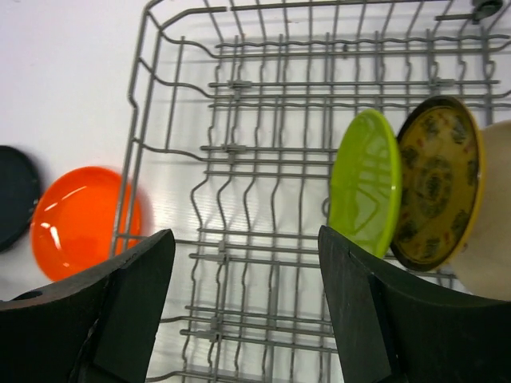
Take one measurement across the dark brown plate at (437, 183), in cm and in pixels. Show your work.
True size ≈ 13.5 cm
Opposite edges: (434, 268), (443, 97)
Size in the image = √((443 − 434)² + (268 − 97)²) = 171 px
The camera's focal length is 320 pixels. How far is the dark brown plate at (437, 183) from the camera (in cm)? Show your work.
Depth = focal length × true size / size in the image = 320 × 13.5 / 171 = 25.3 cm
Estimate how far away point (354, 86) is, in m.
0.372
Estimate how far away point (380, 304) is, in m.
0.076
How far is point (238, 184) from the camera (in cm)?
37.6
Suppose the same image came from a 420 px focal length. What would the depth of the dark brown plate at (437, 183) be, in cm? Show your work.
Depth = focal length × true size / size in the image = 420 × 13.5 / 171 = 33.2 cm
